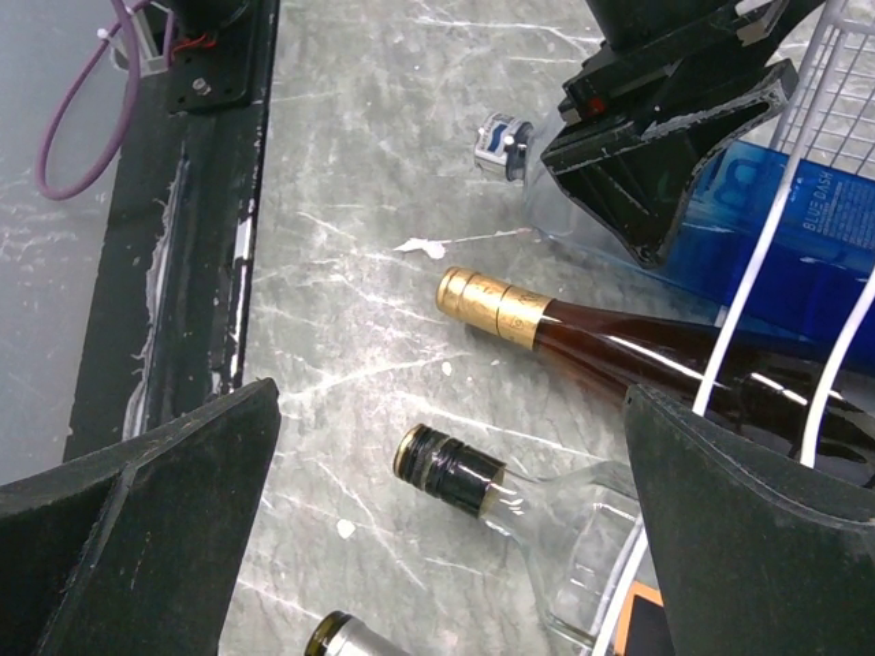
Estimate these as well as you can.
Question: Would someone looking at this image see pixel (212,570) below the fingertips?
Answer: Yes

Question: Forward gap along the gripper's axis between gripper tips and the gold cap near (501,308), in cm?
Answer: 12.6

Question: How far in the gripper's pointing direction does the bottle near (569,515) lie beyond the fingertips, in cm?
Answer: 1.5

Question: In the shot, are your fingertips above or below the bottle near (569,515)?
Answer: Above

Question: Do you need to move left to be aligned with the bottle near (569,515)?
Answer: No

